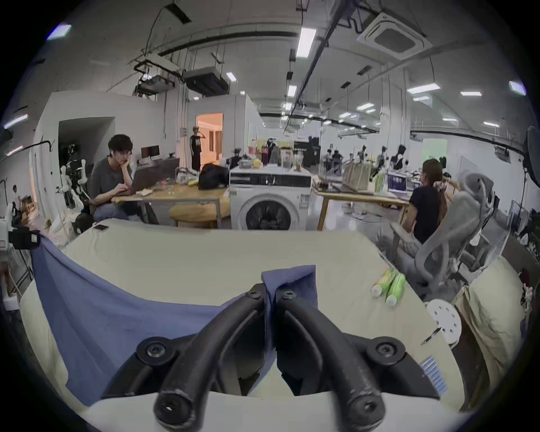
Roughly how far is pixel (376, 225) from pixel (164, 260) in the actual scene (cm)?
About 292 cm apart.
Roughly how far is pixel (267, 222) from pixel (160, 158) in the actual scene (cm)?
About 521 cm apart.
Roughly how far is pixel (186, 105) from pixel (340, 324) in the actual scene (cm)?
About 711 cm apart.
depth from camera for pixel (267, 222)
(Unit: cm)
That's 127 cm.
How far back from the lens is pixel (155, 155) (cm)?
Close to 422 cm.
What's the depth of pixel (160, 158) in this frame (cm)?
Close to 437 cm.
